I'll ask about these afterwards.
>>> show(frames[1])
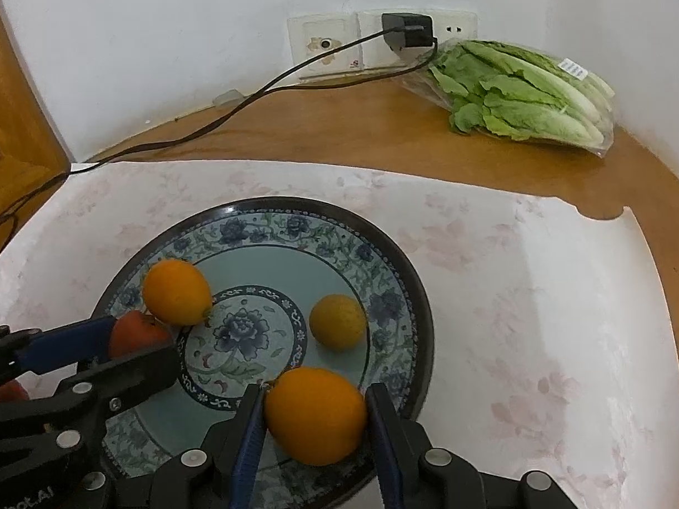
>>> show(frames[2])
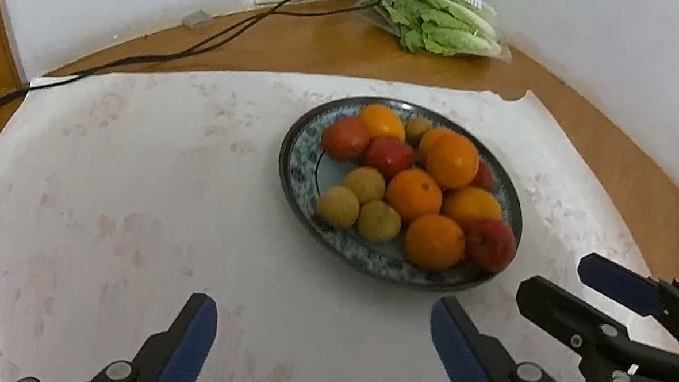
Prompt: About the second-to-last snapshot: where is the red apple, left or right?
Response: left

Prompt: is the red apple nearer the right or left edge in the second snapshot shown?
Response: right

